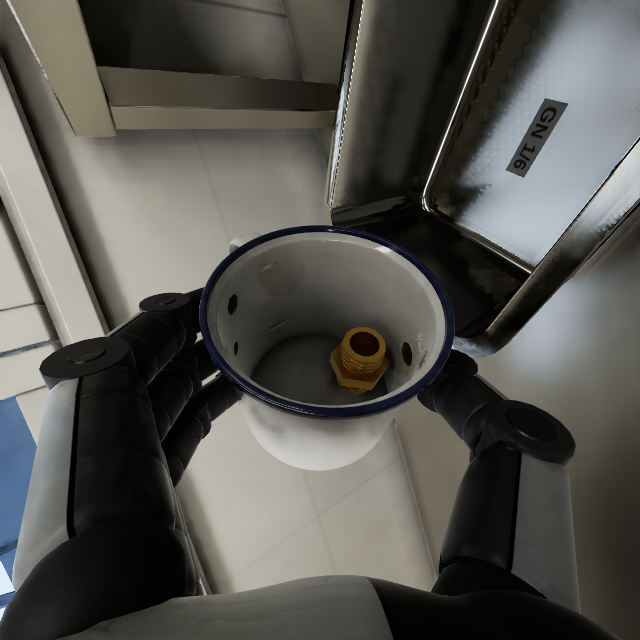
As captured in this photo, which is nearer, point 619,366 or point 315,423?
point 315,423

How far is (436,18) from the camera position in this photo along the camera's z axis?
165 mm

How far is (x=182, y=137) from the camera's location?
294 mm

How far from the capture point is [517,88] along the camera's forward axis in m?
0.179

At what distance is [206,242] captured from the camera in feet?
0.993

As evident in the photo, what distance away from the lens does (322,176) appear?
369 millimetres

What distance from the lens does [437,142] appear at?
0.226m

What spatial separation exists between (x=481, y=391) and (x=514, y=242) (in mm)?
162

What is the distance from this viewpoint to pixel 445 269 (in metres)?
0.202

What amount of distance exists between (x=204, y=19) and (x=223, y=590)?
609 millimetres

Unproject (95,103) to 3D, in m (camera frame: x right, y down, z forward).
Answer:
(-0.165, -0.159, 0.210)

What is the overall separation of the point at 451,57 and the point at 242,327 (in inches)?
8.57

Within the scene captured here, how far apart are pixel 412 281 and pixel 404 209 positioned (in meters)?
0.160

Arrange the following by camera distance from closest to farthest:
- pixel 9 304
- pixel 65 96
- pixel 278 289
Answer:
pixel 278 289 < pixel 65 96 < pixel 9 304

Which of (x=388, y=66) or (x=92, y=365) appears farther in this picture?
(x=388, y=66)

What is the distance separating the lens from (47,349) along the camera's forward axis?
332 millimetres

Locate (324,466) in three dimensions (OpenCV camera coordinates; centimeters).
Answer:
(0.2, 6.6, 12.9)

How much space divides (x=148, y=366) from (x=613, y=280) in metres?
0.243

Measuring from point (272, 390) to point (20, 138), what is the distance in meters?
0.281

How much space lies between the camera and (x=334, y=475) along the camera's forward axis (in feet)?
1.212

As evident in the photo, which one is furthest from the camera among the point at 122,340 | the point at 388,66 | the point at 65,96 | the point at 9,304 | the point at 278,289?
the point at 9,304

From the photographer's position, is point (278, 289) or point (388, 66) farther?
point (388, 66)

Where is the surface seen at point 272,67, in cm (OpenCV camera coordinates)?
(-5.6, -30.0, 34.0)
